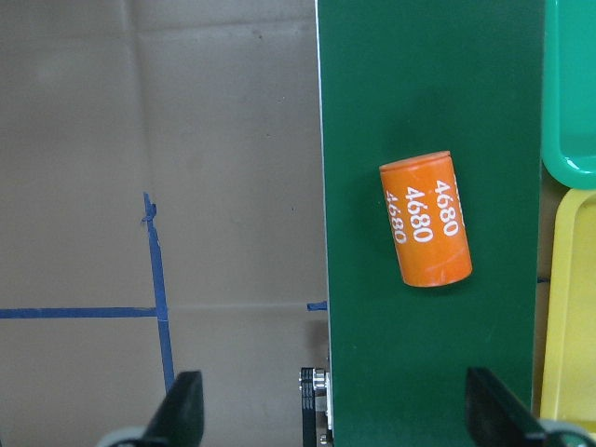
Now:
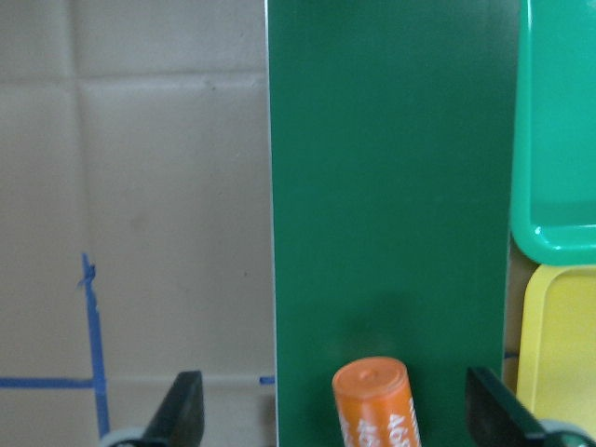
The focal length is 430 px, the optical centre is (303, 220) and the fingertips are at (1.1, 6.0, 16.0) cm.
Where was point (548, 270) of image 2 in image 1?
[578, 194]
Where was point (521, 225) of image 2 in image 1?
[552, 152]
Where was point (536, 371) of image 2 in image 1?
[567, 293]
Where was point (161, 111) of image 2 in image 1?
[212, 59]
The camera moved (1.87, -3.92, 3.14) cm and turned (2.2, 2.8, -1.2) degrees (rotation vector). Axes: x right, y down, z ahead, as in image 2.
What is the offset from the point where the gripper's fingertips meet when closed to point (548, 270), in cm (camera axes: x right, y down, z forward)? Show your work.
Same point in image 1: (578, 194)
Lens distortion: small
Without the rotation = (578, 194) rotated by (-2.2, -2.8, 1.2) degrees = (549, 216)
Disparity in y = 216 - 270 = -54 px
Pixels from centre = 216 - 220 = -4 px
Depth = (focal length · move down - pixels from centre · move ahead) / disparity = (430 · (-3.92) - (-4) · 3.14) / (-54) = (-1685.6 - (-12.56)) / (-54) = -1673.04 / (-54) = 31.0 cm
Right of the camera = (x - centre x) · depth / focal length = (548 - 303) · 31.0 / 430 = 17.7 cm
Down from the camera = (y - centre y) · depth / focal length = (270 - 220) · 31.0 / 430 = 3.6 cm
Offset = (right, down, depth) - fingertips = (17.7, 3.6, 31.0) - (1.1, 6.0, 16.0) = (16.6, -2.4, 15.0) cm
Is that point where the fingertips would close? no
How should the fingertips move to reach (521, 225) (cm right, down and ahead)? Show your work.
Same point in image 1: (552, 152)
Lens distortion: small
Without the rotation = (552, 152) rotated by (-2.2, -2.8, 1.2) degrees = (525, 175)
Disparity in y = 175 - 225 = -50 px
Pixels from centre = 175 - 220 = -45 px
Depth = (focal length · move down - pixels from centre · move ahead) / disparity = (430 · (-3.92) - (-45) · 3.14) / (-50) = (-1685.6 - (-141.3)) / (-50) = -1544.3 / (-50) = 30.9 cm
Right of the camera = (x - centre x) · depth / focal length = (521 - 303) · 30.9 / 430 = 15.7 cm
Down from the camera = (y - centre y) · depth / focal length = (225 - 220) · 30.9 / 430 = 0.4 cm
Offset = (right, down, depth) - fingertips = (15.7, 0.4, 30.9) - (1.1, 6.0, 16.0) = (14.6, -5.6, 14.9) cm
Is that point where the fingertips would close? no
